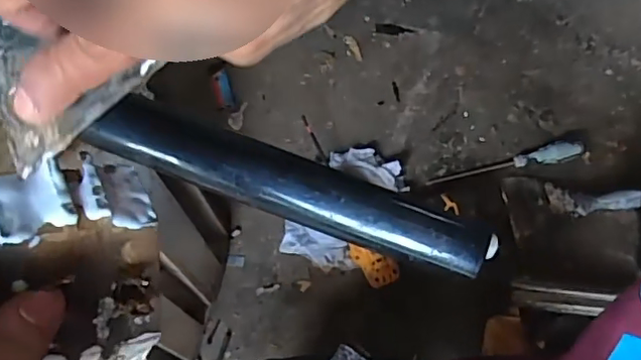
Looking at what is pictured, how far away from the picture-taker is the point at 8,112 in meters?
0.21

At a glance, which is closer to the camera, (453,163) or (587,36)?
(453,163)

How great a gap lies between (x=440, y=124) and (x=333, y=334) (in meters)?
0.39

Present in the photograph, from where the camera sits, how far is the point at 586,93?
95.7 centimetres

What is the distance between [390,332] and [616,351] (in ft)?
1.74

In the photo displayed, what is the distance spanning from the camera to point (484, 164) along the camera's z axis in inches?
35.78

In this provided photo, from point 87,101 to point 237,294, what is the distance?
0.67 metres

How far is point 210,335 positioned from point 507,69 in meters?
0.67

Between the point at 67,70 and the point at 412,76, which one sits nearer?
the point at 67,70

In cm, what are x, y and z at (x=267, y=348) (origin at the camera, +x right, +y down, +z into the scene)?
(-7.5, 24.1, 81.3)

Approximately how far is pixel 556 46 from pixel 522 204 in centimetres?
32.7

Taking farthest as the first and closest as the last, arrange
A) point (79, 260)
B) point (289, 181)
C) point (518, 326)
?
point (518, 326) → point (289, 181) → point (79, 260)

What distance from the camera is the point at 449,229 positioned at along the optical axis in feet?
1.13

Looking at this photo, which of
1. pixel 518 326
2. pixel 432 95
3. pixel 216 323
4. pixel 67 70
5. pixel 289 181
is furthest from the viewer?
pixel 432 95

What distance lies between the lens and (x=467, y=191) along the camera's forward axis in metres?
0.89

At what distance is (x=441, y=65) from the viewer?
3.331 feet

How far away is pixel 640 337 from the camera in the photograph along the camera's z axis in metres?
0.28

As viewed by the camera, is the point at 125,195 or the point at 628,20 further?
the point at 628,20

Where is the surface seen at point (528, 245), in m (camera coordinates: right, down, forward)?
(0.312, 0.098, 0.836)

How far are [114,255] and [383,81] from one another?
802 mm

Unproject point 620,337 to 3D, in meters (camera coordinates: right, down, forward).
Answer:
(0.157, 0.082, 0.290)

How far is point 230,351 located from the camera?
0.81 meters

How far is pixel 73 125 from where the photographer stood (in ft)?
0.69
